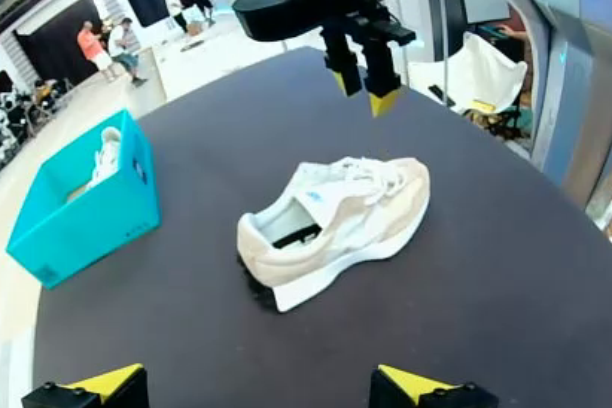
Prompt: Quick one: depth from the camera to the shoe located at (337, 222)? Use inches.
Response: 12.8 inches, roughly.

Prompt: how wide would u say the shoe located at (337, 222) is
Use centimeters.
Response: That'd be about 13.8 centimeters.

